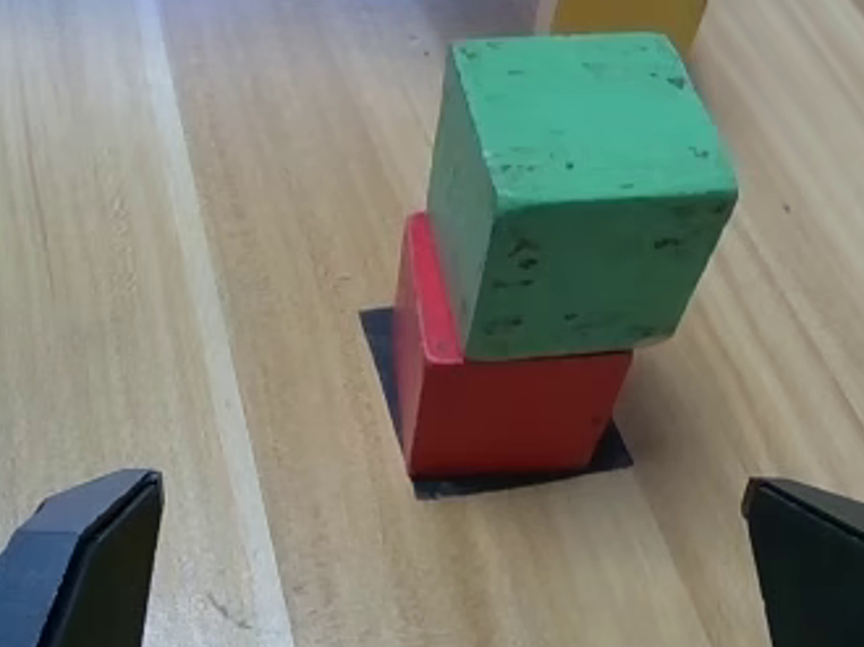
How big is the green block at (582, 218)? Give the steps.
Actual size ≈ 5.3 cm
Opposite edges: (571, 34), (591, 350)
Apparent size = √((591 - 571)² + (350 - 34)²) = 317 px
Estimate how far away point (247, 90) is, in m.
0.278
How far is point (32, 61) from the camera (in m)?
0.278
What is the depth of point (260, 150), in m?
0.266
